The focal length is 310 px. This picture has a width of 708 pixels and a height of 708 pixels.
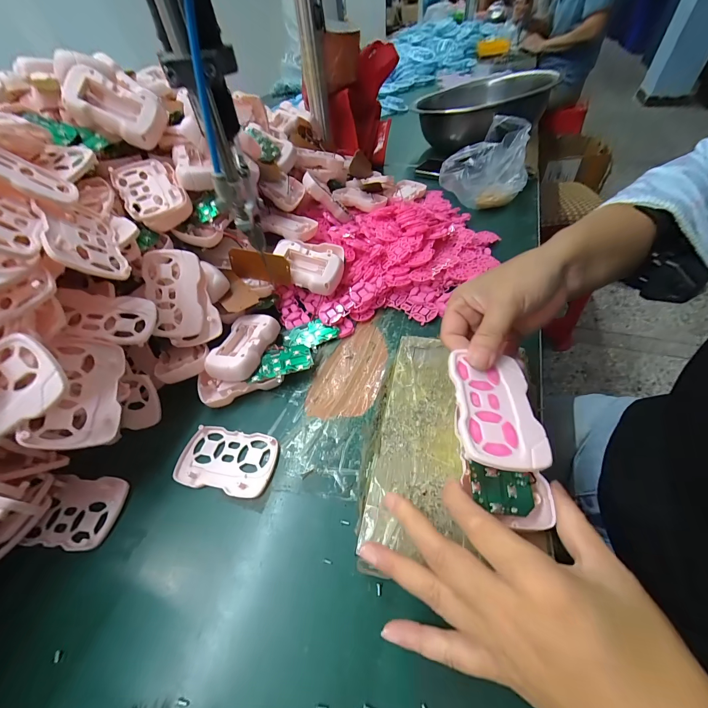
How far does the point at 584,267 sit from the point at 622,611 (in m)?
0.221

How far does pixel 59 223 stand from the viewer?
0.239 meters

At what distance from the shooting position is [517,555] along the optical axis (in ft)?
0.497

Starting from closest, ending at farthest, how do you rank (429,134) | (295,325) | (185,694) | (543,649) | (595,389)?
(543,649) → (185,694) → (295,325) → (429,134) → (595,389)

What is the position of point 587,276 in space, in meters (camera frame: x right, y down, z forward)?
(0.188, -0.062, 0.246)

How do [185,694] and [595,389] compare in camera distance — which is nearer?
[185,694]

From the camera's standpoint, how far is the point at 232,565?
226 mm

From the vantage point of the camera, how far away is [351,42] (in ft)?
1.599

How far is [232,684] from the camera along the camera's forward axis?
0.186 metres

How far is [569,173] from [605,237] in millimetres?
1816

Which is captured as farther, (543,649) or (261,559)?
(261,559)

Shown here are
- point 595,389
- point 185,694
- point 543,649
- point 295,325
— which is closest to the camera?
point 543,649

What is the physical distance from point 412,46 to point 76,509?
6.152 feet

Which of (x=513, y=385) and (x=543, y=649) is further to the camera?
(x=513, y=385)

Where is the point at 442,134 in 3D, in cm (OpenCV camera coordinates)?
(19.2, -47.6, 66.3)

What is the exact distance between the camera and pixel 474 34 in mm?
1400

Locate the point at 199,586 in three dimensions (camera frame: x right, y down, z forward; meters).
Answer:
(-0.112, 0.168, 0.220)

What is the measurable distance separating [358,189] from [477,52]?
52.09 inches

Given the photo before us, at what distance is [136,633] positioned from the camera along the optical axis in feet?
0.675

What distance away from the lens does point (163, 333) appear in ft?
1.029

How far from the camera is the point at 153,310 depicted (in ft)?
0.964

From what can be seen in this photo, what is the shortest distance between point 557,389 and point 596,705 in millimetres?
1198

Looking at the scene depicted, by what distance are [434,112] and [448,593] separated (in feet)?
2.436
